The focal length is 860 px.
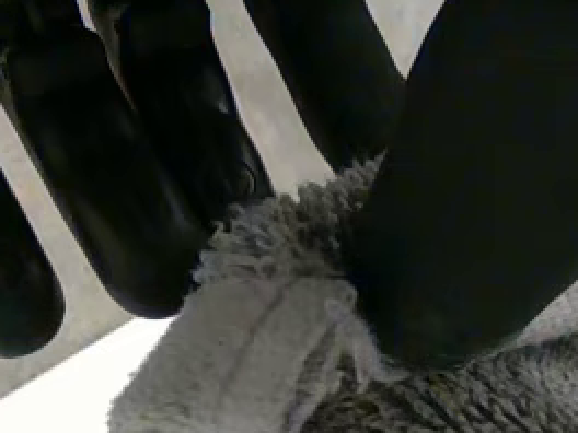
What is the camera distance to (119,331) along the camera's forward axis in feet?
2.05

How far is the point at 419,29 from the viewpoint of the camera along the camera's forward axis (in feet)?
2.46

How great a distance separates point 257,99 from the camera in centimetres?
68.5

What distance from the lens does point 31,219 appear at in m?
0.61

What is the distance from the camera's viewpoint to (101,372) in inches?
21.62

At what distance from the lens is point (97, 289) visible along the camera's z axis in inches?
24.76
